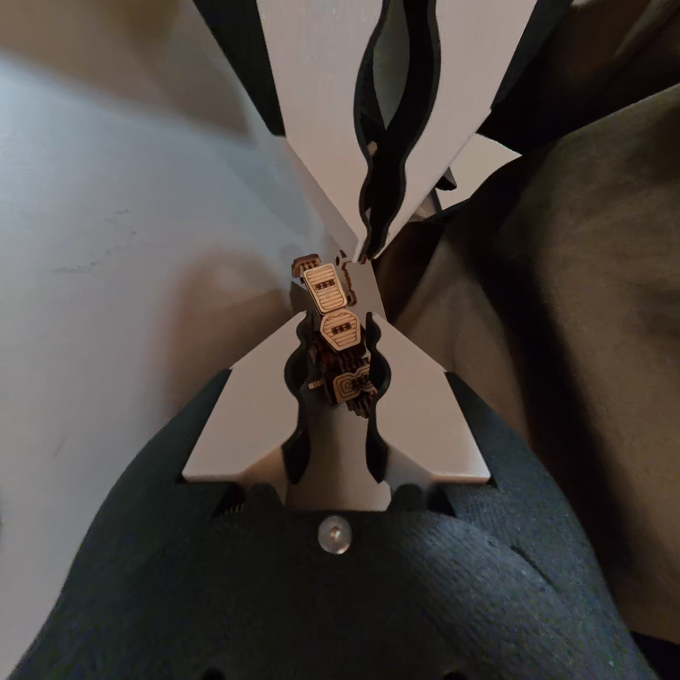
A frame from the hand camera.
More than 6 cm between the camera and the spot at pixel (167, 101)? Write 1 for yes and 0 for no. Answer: 1
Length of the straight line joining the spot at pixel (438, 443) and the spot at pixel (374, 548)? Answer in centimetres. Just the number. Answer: 3.0
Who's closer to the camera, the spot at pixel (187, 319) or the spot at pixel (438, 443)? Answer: spot at pixel (438, 443)
